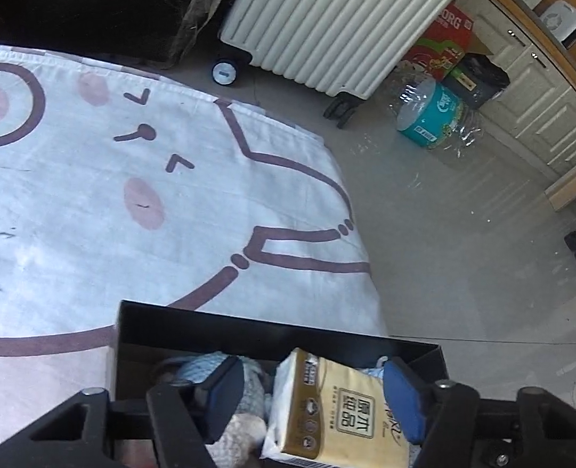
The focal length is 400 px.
If I drew a straight line from the spot at x=411, y=146 to the black cardboard box located at x=262, y=327, how long would it be? (in mm) Answer in a sentence. The spot at x=411, y=146 and the black cardboard box located at x=262, y=327 are 910 millimeters apart.
If I'm looking through this camera, how far away is the black cardboard box located at x=262, y=327? (in mm) Answer in a sentence. As far as I can tell, the black cardboard box located at x=262, y=327 is 190 millimeters from the camera.
does the camera sit more than 2000 millimeters from the spot at x=530, y=2 Nope
depth check: the spot at x=21, y=50 vs the spot at x=510, y=210, which is farther
Answer in a sentence. From the camera's viewpoint, the farther of the spot at x=21, y=50 and the spot at x=510, y=210 is the spot at x=510, y=210.
